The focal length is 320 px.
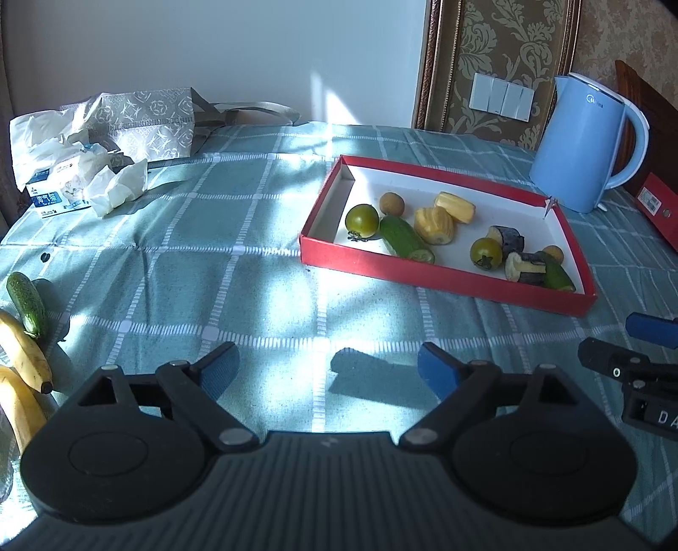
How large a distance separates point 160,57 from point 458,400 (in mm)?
882

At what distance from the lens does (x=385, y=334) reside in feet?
0.833

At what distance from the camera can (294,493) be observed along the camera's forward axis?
0.146 feet

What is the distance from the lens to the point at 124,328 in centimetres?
23.9

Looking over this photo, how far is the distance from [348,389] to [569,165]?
508 mm

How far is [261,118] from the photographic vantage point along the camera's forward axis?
2.142 feet

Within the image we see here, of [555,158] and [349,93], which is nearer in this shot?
[555,158]

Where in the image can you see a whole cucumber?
(26, 303)

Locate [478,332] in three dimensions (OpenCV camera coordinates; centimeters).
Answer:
(13.3, 5.6, 25.5)

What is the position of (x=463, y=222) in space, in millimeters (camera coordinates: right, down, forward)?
(166, -57, 361)

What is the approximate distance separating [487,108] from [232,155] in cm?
57.9

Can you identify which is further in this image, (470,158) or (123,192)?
(470,158)

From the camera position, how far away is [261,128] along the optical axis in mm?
559

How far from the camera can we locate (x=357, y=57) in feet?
2.007

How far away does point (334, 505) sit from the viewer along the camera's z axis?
42 mm

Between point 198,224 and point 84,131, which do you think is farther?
point 84,131

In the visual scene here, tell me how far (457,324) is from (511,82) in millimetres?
654

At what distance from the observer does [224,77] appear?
25.20 inches
